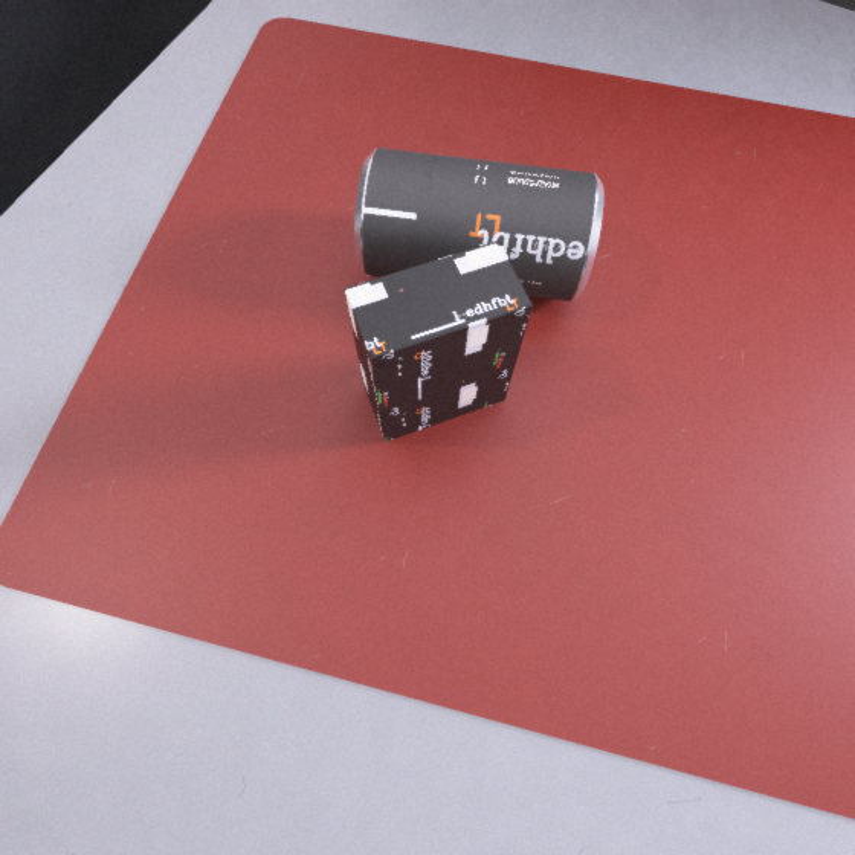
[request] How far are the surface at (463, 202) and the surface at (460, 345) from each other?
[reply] ~90 millimetres
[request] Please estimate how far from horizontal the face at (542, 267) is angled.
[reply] ~70 degrees
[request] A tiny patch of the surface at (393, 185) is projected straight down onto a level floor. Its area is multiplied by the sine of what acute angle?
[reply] ~75 degrees
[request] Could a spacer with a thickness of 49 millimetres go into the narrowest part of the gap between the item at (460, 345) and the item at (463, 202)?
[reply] no
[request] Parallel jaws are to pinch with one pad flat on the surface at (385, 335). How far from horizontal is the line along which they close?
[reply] ~90 degrees
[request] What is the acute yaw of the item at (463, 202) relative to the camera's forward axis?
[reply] ~82 degrees
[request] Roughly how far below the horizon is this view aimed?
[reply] ~68 degrees
